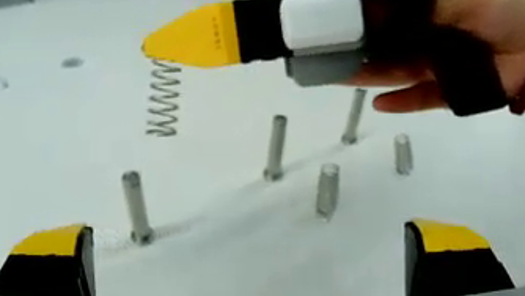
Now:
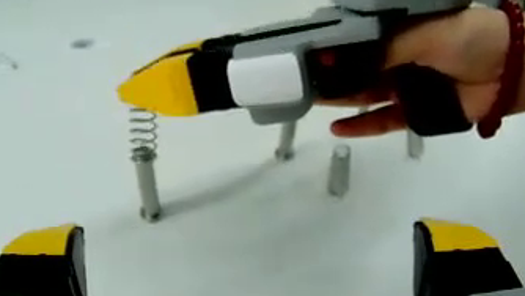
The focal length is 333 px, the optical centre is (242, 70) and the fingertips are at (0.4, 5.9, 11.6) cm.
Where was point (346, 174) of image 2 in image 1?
[334, 192]
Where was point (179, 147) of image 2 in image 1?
[168, 170]
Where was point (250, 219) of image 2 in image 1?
[240, 240]
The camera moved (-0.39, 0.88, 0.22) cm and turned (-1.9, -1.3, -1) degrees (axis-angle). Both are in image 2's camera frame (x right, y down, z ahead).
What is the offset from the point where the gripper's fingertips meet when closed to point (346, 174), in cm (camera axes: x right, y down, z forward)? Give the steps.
Same point in image 1: (334, 192)
Lens distortion: too large to triangulate
Depth by eye ≈ 24.8 cm
Right of the camera ≈ 8.2 cm
Down from the camera ≈ 8.2 cm
Offset = (right, down, depth) − fingertips = (8.2, 8.2, 24.8) − (0.4, 5.9, 11.6) = (7.8, 2.3, 13.2) cm
Would the fingertips close on that exact spot? no
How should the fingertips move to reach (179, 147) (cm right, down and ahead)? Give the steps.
Same point in image 1: (168, 170)
Lens distortion: small
Corrected for the turn = (168, 170) rotated by (1.9, 1.3, 1) degrees = (175, 156)
Disparity in y = 156 − 147 = 9 px, too small to triangulate
Depth by eye ≈ 28.0 cm
Right of the camera ≈ -5.4 cm
Down from the camera ≈ 6.6 cm
Offset = (right, down, depth) − fingertips = (-5.4, 6.6, 28.0) − (0.4, 5.9, 11.6) = (-5.8, 0.7, 16.4) cm
Would the fingertips close on that exact spot? no
